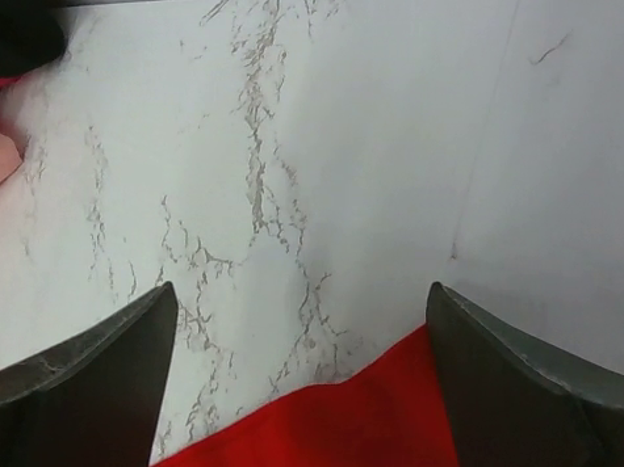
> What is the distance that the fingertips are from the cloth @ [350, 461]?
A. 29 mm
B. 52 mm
B. 52 mm
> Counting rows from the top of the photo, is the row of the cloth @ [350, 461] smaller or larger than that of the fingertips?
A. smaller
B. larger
B. larger
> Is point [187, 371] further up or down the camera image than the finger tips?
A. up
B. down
B. down
